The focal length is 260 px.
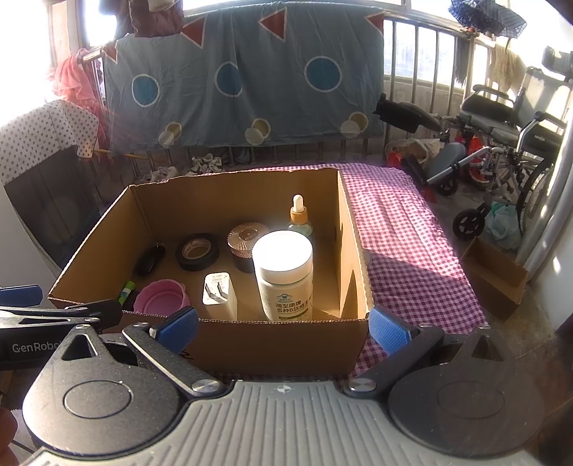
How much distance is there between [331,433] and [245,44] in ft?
4.955

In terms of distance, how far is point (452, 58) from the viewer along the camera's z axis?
1053 millimetres

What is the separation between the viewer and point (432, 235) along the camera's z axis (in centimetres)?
36.2

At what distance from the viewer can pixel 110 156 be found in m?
1.427

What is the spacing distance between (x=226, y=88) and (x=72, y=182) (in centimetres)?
92.2

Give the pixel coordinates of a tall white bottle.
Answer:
(285,274)

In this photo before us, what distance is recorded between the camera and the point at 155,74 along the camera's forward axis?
1161 millimetres

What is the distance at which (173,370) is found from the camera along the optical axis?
6.3cm

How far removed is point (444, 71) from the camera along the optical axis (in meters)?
1.123

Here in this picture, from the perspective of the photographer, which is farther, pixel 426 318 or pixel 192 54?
pixel 192 54

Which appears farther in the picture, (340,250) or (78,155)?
(78,155)

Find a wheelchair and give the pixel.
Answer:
(509, 143)

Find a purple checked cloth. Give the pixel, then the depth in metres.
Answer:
[412, 244], 0.357 metres

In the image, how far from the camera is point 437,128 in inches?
37.10

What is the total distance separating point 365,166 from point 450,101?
4.351 feet

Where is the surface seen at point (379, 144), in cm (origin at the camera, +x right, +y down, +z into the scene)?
(57.8, -61.2, 150.4)

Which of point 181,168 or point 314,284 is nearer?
point 314,284

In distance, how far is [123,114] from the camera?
128.4 cm

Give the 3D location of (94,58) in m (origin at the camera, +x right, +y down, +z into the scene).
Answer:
(-1.185, -1.153, 1.034)

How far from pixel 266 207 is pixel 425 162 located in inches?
47.96
